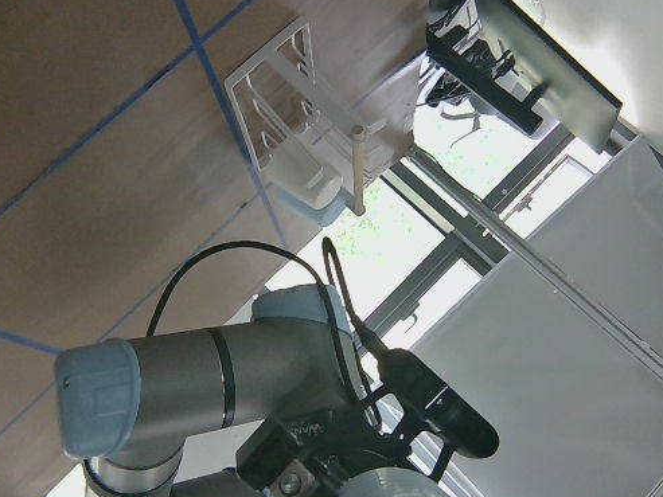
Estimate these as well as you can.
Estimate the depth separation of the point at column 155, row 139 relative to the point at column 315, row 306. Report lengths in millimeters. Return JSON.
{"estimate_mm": 241}
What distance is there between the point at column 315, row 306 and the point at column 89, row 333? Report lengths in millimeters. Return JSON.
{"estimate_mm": 585}
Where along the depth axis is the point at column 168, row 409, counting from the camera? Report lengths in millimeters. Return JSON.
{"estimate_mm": 426}
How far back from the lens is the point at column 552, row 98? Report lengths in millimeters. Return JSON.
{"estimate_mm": 1208}
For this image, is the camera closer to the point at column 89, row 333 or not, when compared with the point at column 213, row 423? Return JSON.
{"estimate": false}
